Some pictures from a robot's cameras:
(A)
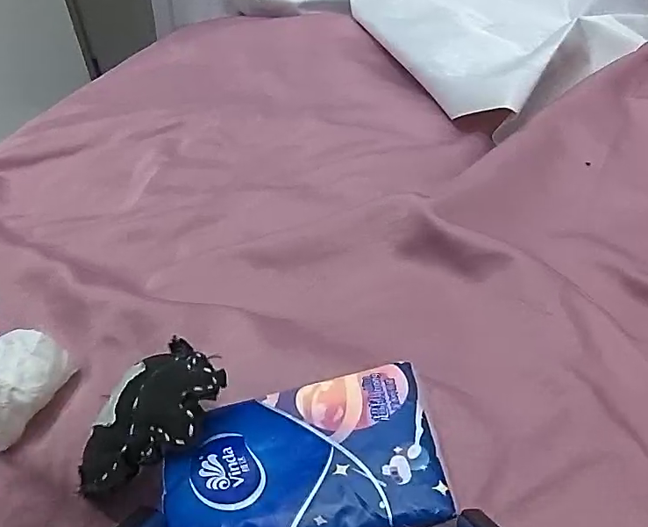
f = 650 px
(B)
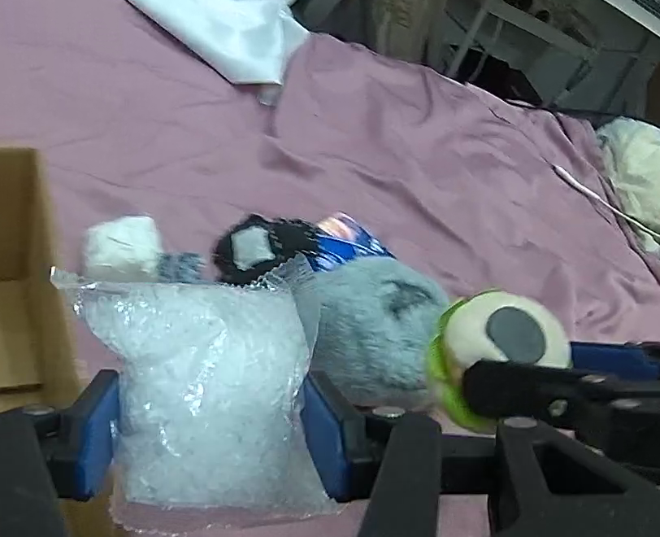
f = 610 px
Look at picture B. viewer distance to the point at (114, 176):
38.6 centimetres
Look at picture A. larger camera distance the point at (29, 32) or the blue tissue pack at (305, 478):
the point at (29, 32)
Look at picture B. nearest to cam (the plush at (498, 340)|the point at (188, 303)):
the point at (188, 303)
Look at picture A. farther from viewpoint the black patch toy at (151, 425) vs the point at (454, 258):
the point at (454, 258)
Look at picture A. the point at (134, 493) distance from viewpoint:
18.4 centimetres
